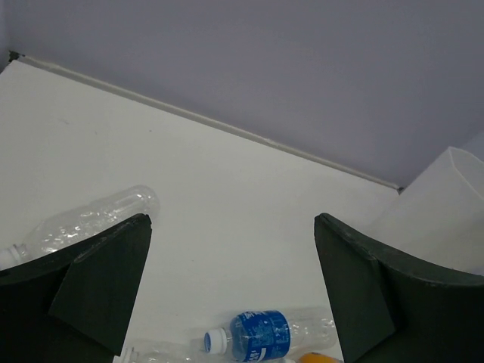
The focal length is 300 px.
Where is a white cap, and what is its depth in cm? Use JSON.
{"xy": [215, 336], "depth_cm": 38.7}
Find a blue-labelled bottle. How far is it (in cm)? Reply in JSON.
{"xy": [271, 334], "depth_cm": 40.3}
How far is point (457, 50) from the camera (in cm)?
66.9
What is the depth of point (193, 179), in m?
0.594
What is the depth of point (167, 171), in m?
0.577
